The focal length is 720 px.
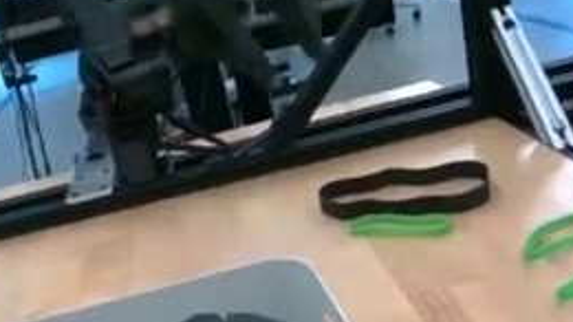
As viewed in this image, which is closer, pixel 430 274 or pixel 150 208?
pixel 430 274

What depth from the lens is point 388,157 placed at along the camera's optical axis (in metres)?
0.69

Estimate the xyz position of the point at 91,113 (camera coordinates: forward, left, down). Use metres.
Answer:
(0.739, 0.206, -0.051)

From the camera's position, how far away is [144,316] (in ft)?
1.22

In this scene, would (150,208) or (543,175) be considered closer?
(543,175)

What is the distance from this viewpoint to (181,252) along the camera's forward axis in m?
0.58

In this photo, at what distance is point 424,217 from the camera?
568 millimetres

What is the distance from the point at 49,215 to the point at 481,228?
1.301 feet

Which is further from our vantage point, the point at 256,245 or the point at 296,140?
the point at 296,140

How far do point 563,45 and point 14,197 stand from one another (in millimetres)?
2695

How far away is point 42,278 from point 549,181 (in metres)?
0.41

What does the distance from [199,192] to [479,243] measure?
0.917 feet

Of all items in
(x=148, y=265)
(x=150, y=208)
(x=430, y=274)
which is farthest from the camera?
(x=150, y=208)

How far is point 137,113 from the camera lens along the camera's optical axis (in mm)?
721

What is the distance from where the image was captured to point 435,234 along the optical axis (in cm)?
54.2

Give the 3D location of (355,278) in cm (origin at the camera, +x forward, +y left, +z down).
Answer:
(50.2, -4.6, 8.1)

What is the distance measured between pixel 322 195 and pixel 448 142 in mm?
151

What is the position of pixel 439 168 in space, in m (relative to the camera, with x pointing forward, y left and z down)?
(0.618, -0.121, 0.008)

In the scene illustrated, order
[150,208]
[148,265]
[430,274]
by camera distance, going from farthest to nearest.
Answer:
[150,208] > [148,265] > [430,274]

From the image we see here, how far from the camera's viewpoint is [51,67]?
1242 mm

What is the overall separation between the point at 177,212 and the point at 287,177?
0.11 m

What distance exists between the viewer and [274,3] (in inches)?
20.67

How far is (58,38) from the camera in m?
1.20
